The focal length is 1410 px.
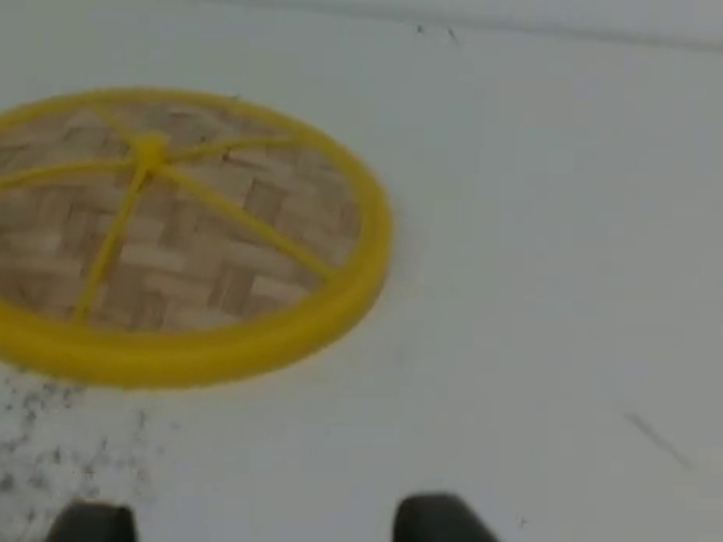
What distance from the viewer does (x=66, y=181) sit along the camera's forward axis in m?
0.558

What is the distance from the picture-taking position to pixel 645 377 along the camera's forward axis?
0.537 metres

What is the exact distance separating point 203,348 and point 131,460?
4.8 centimetres

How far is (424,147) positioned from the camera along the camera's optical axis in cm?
64.4

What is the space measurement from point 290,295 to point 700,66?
291 millimetres

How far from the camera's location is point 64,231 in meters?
0.534

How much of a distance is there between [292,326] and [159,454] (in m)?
0.069

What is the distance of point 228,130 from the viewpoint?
1.931 ft

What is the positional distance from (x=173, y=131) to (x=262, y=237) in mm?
78

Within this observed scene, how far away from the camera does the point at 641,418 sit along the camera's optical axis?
0.520 metres

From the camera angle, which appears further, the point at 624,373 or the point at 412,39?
the point at 412,39

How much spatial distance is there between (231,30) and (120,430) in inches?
11.47

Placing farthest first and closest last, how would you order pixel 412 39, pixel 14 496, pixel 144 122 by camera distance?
pixel 412 39 → pixel 144 122 → pixel 14 496

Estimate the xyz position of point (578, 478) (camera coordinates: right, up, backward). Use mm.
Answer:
(73, -70, -494)

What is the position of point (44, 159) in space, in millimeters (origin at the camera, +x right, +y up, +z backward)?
(-130, 46, -568)

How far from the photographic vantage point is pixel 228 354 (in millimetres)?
501

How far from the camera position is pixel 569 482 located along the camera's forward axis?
49.3 cm

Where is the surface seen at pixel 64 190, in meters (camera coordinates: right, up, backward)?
(-0.118, 0.032, -0.553)

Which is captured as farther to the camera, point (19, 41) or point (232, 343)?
point (19, 41)

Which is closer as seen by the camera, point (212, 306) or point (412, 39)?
point (212, 306)

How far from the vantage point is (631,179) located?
63.4cm

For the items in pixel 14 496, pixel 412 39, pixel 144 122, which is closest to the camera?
pixel 14 496

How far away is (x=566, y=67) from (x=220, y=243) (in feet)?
0.810
